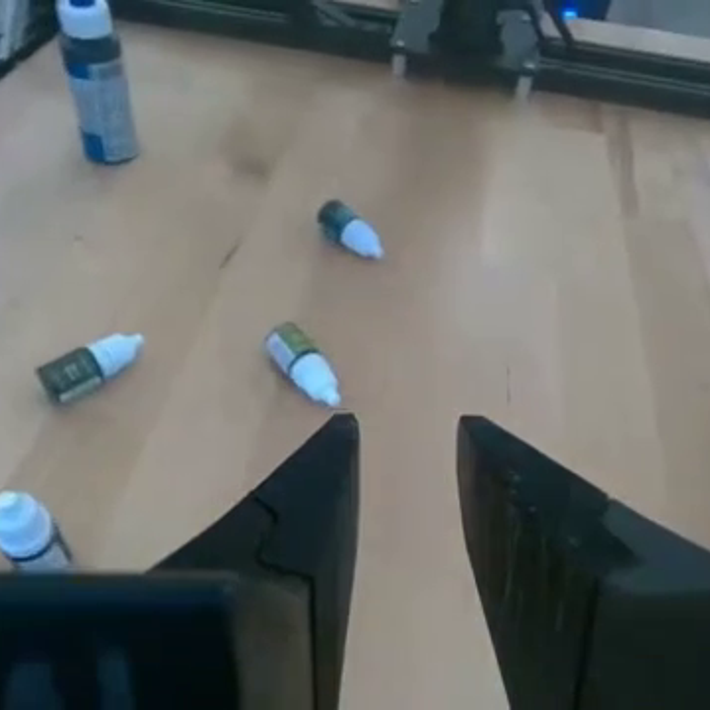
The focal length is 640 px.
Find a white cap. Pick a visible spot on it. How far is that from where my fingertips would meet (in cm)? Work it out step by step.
Where the fingertips would meet: pixel (407, 463), depth ~ 10.9 cm
White cap: pixel (22, 529), depth ~ 20.9 cm
Forward = object depth - fingertip depth = 20.9 - 10.9 = 10.0 cm
Right of the fingertips ~ -11.7 cm
Down from the fingertips ~ 3.9 cm
Distance = sqrt(forward**2 + right**2 + down**2) = sqrt(10.0**2 + (-11.7)**2 + 3.9**2) = 15.9 cm
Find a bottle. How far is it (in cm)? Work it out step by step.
Position in the image: (87, 40)
Edges: (69, 86), (123, 73)
Size in the image = sqrt((123 - 69)**2 + (86 - 73)**2) = 56 px
Real size ~ 3.3 cm
Depth = focal length * real size / size in the image = 640 * 3.3 / 56 = 37.7 cm
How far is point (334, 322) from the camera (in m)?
0.34
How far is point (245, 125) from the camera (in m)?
0.46
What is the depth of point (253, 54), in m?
0.54
